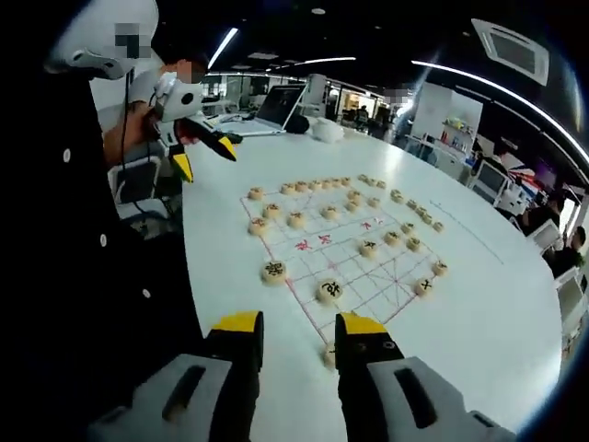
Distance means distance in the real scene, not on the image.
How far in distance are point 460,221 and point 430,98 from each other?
550.0cm

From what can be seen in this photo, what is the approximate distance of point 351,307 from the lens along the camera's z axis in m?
0.19

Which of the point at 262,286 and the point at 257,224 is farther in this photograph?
the point at 257,224

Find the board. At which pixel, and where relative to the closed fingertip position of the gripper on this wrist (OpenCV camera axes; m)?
(350, 249), offset (0.058, -0.019, 0.131)

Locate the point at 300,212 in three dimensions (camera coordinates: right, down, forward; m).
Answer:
(0.002, -0.016, 0.315)

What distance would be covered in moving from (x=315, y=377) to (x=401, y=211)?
0.35 m

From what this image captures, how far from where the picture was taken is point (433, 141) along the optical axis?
10.518 ft

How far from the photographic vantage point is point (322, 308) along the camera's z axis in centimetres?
18.2

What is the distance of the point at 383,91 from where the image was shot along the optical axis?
15.630 feet

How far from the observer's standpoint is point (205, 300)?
167 millimetres

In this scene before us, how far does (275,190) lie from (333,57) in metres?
6.07

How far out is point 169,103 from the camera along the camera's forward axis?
0.21 metres

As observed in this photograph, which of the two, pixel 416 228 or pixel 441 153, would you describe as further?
pixel 441 153

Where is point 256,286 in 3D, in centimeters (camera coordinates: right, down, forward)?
(-4.5, 6.7, 19.2)

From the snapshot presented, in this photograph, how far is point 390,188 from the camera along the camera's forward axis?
467 millimetres

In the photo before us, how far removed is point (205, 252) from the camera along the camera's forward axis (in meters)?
0.22

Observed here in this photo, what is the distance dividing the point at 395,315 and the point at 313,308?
9.4 cm

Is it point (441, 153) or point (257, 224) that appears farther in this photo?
point (441, 153)
